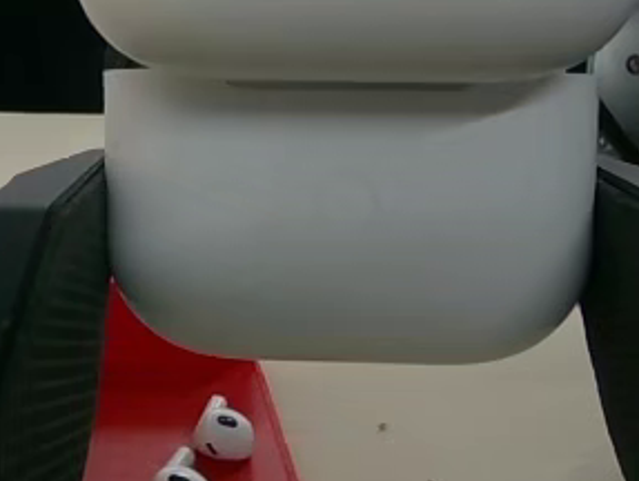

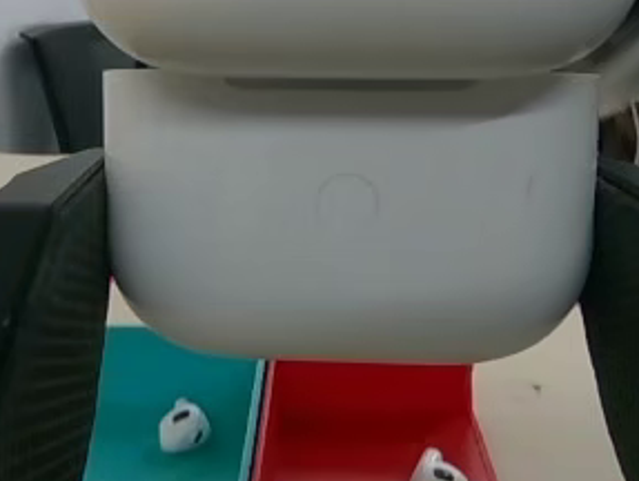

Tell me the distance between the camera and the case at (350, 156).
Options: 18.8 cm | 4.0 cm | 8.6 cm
8.6 cm
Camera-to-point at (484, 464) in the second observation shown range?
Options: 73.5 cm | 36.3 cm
36.3 cm
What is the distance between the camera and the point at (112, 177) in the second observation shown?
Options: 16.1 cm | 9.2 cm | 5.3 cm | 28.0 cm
9.2 cm
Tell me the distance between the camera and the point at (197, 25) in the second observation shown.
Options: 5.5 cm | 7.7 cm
7.7 cm
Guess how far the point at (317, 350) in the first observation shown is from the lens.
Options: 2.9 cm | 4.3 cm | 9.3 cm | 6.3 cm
9.3 cm
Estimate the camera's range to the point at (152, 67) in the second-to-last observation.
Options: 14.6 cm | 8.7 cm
8.7 cm
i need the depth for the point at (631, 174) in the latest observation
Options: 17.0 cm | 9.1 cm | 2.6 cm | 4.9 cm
9.1 cm
